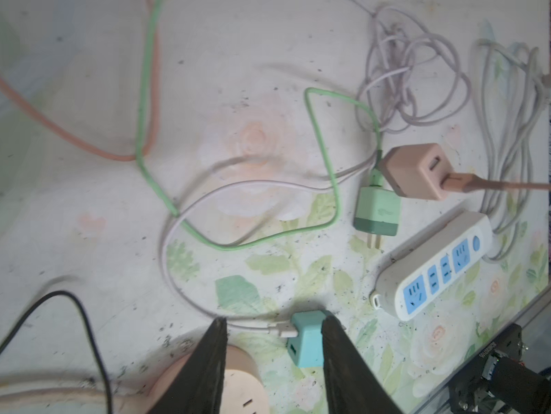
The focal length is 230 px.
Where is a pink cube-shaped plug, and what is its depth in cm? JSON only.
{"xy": [413, 169], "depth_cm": 18.5}
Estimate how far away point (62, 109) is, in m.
0.152
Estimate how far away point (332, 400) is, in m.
0.078
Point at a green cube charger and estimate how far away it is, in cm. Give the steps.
Location: (377, 212)
Edges: (356, 199), (400, 207)
Span in pixels = √((400 - 356)² + (207 - 199)²) = 45 px
Actual span ≈ 5.0 cm
Distance from the camera = focal length · actual span / span in pixels = 230 · 5.0 / 45 = 25.6 cm
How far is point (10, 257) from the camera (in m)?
0.148
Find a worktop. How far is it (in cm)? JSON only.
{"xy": [61, 215], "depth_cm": 15.7}
